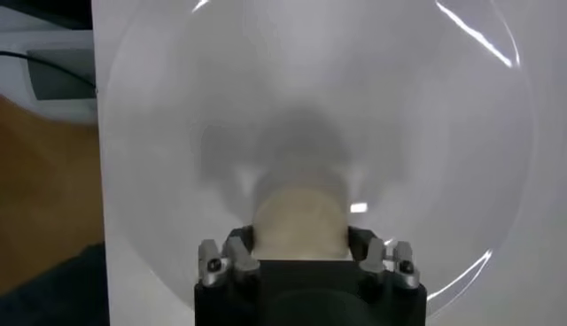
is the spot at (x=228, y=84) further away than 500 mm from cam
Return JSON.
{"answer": false}
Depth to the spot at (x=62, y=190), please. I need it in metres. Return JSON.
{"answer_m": 1.015}
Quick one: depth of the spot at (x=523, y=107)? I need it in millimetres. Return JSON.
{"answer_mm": 223}
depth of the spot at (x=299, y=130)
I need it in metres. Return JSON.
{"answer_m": 0.238}
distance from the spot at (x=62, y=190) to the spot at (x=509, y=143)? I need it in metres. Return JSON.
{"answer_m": 1.254}
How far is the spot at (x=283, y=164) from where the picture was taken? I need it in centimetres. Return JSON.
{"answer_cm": 24.0}
